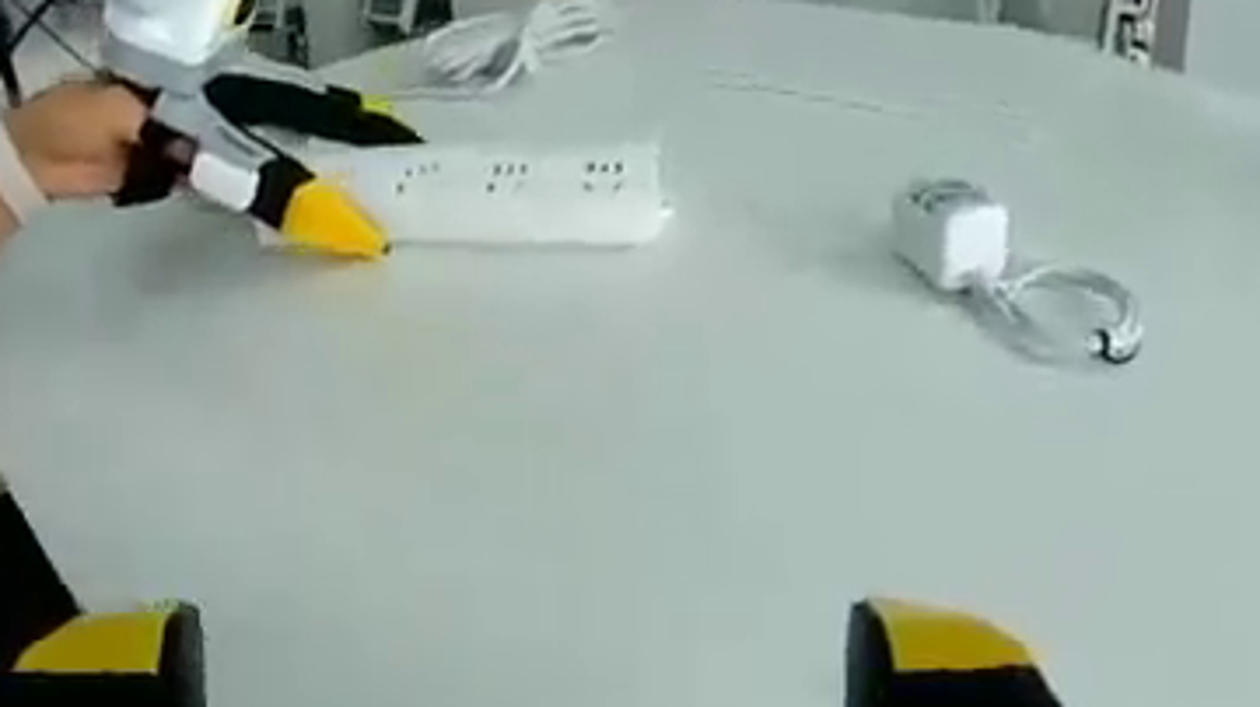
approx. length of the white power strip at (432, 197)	0.142 metres
